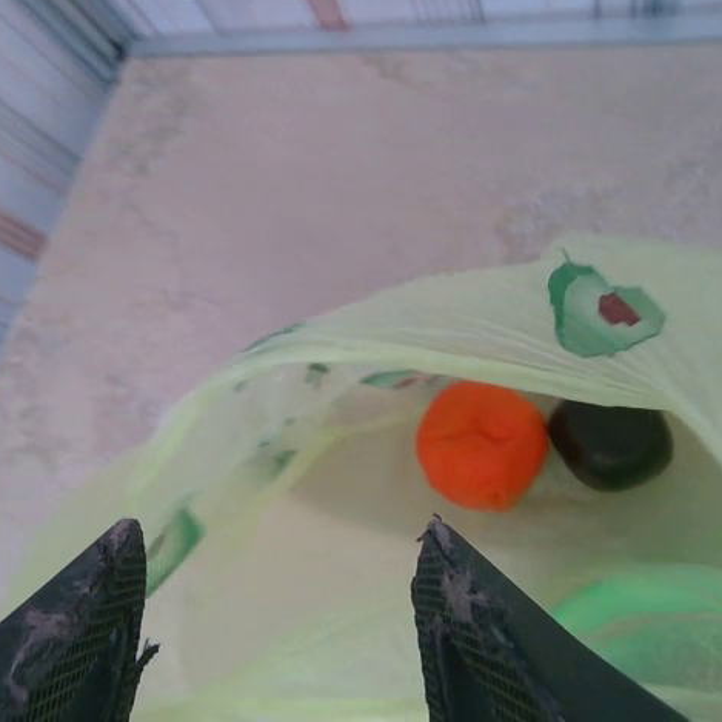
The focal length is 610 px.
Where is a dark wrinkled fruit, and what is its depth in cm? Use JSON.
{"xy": [615, 448], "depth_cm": 30.6}
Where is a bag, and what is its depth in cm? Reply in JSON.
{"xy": [284, 502], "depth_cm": 43.5}
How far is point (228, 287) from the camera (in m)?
0.516
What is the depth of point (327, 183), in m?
0.501
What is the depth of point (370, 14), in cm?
54.0
